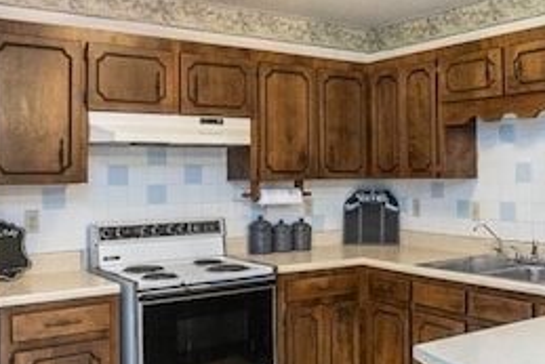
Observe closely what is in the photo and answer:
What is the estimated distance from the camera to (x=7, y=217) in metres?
3.41

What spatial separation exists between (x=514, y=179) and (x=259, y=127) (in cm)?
147

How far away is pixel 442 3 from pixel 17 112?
2378mm

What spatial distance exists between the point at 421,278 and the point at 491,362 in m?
1.79

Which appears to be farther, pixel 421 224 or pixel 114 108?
pixel 421 224

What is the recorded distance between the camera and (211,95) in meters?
3.65

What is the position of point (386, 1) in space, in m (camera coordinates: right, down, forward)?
(0.67, -1.06, 3.81)

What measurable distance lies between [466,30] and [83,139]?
2.26m

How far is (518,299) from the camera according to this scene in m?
2.84

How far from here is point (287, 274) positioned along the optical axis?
352 cm

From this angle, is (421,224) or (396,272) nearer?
(396,272)

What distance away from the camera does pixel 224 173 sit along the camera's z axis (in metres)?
4.04

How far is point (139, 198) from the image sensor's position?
377 cm

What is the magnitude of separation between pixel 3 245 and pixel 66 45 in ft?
3.27

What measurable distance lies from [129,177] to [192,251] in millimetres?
538

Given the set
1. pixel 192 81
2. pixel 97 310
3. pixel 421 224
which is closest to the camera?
pixel 97 310

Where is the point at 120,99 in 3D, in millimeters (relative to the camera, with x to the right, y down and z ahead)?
(-734, -409, 3391)

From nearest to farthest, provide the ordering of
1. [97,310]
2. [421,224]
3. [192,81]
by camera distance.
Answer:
[97,310] → [192,81] → [421,224]

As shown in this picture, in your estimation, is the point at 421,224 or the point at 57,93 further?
the point at 421,224

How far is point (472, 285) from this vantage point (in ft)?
10.1

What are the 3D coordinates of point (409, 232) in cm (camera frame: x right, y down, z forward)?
(91, 33, 435)

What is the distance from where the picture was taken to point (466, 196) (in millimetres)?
3952

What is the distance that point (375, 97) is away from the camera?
4.19 metres
